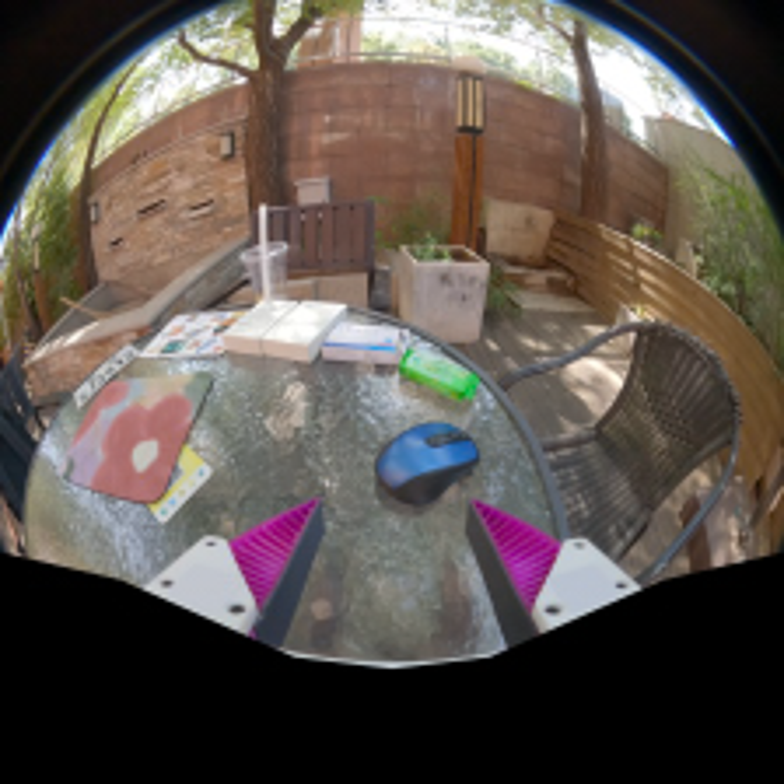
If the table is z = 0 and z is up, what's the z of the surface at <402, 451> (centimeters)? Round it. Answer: 3 cm
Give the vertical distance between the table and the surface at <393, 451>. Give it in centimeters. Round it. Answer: 3 cm
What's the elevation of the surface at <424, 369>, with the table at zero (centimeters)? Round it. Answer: 2 cm
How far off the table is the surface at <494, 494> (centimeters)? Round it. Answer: 0 cm
